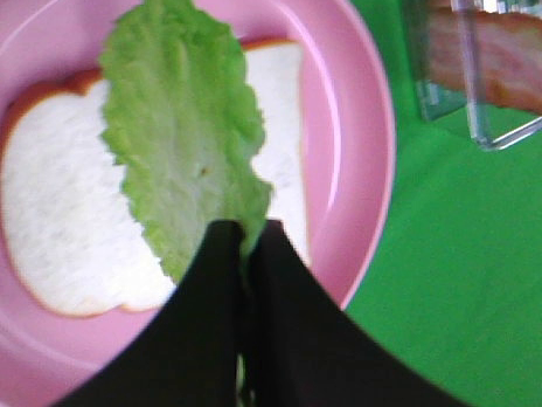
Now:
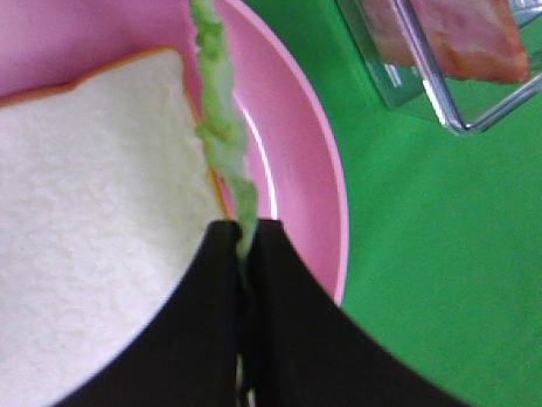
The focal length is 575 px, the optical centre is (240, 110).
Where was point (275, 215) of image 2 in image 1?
[332, 185]
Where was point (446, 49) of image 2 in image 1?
[495, 83]
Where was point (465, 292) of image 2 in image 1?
[445, 277]
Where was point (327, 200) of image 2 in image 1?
[376, 181]
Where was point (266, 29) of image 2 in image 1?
[367, 42]
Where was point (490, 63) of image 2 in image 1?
[532, 103]
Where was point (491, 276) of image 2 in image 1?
[465, 268]
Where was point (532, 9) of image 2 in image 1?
hidden
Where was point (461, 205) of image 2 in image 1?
[457, 207]
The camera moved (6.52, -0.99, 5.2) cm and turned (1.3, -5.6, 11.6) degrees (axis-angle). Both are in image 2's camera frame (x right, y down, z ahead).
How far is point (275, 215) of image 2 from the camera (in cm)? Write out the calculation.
Match in image 1: (332, 185)
Lens distortion: small
With the camera's turn undone = (332, 185) rotated by (-1.3, 5.6, -11.6) degrees = (406, 174)
Disparity in x = 406 − 275 = 131 px
Pixels from centre = 406 − 240 = 166 px
Depth = (focal length × move right − pixels from centre × move ahead) / disparity = (575 × 6.52 − 166 × 5.2) / 131 = (3749 − 863.2) / 131 = 2885.8 / 131 = 22.0 cm
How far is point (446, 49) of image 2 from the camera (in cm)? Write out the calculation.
Match in image 1: (495, 83)
Lens distortion: small
With the camera's turn undone = (495, 83) rotated by (-1.3, 5.6, -11.6) degrees = (555, 36)
Disparity in x = 555 − 446 = 109 px
Pixels from centre = 555 − 240 = 315 px
Depth = (focal length × move right − pixels from centre × move ahead) / disparity = (575 × 6.52 − 315 × 5.2) / 109 = (3749 − 1638) / 109 = 2111 / 109 = 19.4 cm
